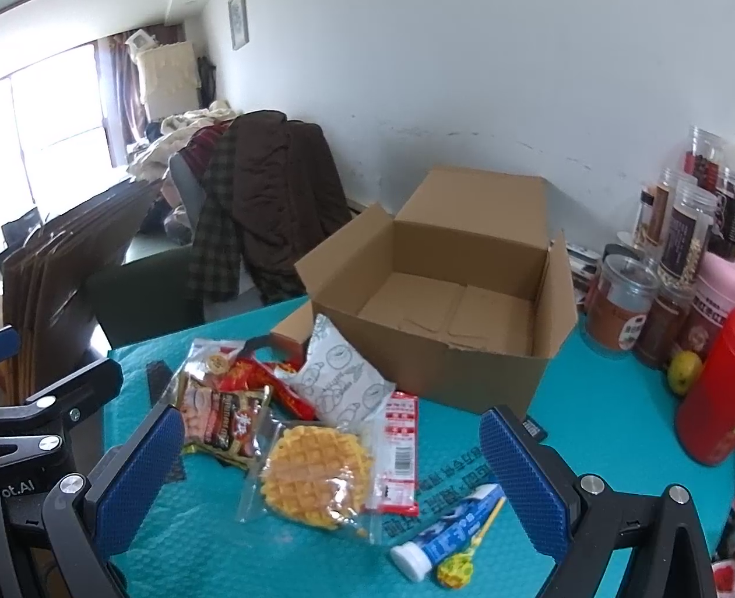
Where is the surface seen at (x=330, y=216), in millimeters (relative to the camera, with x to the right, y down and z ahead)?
(-105, -237, 1005)

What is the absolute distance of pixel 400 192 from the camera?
98.3 centimetres

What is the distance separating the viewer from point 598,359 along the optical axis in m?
0.383

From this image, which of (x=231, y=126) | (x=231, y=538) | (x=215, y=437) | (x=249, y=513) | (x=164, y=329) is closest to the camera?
(x=231, y=538)

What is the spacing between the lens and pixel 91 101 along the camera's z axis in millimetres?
2288

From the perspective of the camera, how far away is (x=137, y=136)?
236.5 cm

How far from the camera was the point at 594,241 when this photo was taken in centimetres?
54.6

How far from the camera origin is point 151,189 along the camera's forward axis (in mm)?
1000

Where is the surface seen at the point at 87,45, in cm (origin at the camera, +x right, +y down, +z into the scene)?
(-252.3, -240.0, 191.6)

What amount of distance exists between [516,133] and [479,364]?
0.531 meters

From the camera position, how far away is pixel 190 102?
235.5cm

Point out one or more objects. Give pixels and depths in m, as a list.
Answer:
- teal bubble-wrap mat [602,427]: 0.298 m

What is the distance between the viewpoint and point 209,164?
0.786 meters

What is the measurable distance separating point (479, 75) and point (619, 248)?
17.78 inches

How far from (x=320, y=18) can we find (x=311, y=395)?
4.067ft

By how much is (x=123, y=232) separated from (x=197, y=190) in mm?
434

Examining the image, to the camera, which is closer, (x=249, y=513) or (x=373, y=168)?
(x=249, y=513)

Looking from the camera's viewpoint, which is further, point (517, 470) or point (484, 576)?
point (484, 576)
